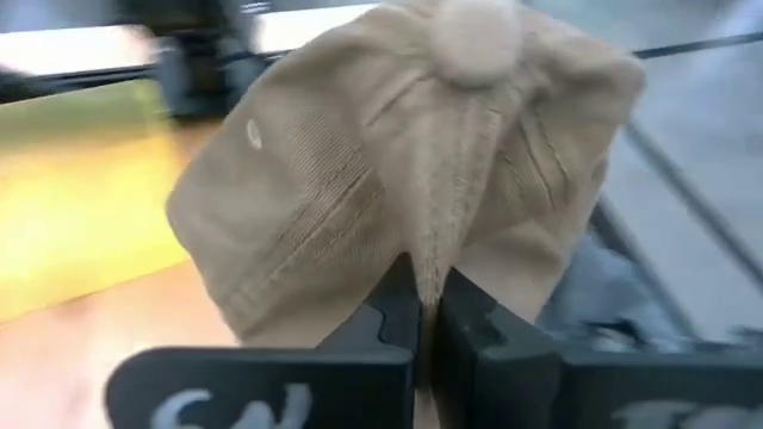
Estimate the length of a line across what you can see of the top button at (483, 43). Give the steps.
Real size ≈ 2.4 cm
Edge pixels: (429, 43), (521, 43)
Apparent size = 521 - 429 = 92 px
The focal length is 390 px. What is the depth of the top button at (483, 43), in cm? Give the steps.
Depth = focal length * real size / apparent size = 390 * 2.4 / 92 = 10.2 cm
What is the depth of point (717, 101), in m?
1.92
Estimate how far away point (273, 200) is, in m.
0.12
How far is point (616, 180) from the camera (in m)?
1.56
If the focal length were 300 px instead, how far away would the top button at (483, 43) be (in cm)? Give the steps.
Depth = focal length * real size / apparent size = 300 * 2.4 / 92 = 7.8 cm
